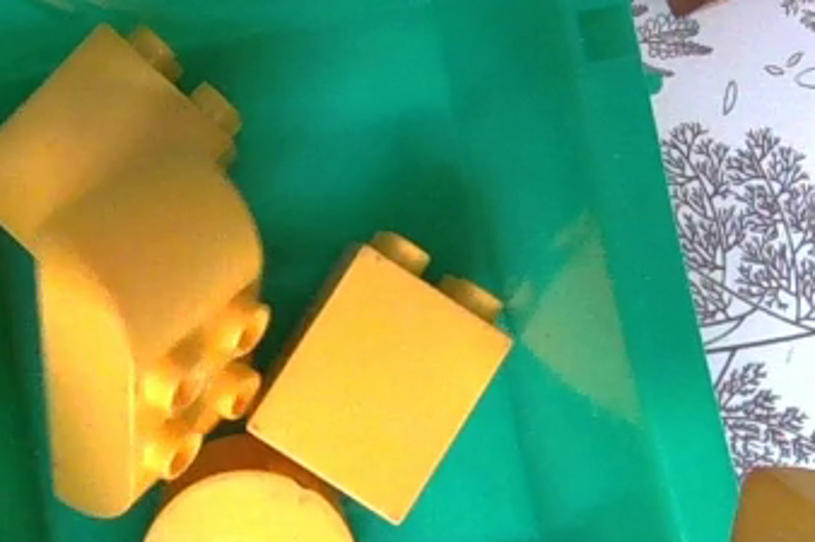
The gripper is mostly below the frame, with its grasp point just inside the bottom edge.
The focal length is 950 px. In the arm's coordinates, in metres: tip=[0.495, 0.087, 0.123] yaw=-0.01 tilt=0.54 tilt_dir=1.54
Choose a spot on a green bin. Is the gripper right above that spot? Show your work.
Green bin: pixel (449, 68)
Going straight down, the gripper lands at: (312, 411)
Offset right in the image ≈ 0.030 m
Offset up in the image ≈ 0.064 m
Image right, in the arm's axes = (cos(yaw), sin(yaw)) = (cos(-0.01), sin(-0.01)) = (1.000, -0.010)
Image up, in the arm's axes = (-sin(yaw), cos(yaw)) = (0.010, 1.000)
Move = offset right × image right + offset up × image up = 0.030 × (1.000, -0.010) + 0.064 × (0.010, 1.000) = (0.031, 0.064) m
Target = tip + move = (0.495, 0.087) + (0.031, 0.064) = (0.526, 0.151) m
Length of the move = √(0.031² + 0.064²) = 0.071 m
Lined up (within 0.02 m)? 0.071 ≥ 0.02, so no
